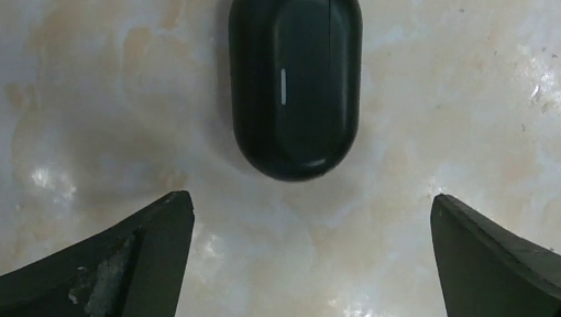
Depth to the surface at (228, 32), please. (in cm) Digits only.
13.8
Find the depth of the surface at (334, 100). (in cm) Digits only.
14.0
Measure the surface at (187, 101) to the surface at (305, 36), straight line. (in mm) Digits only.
44
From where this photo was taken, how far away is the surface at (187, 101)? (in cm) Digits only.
15.1
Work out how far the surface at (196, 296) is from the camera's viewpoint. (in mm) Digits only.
178
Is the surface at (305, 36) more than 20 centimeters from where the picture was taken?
no
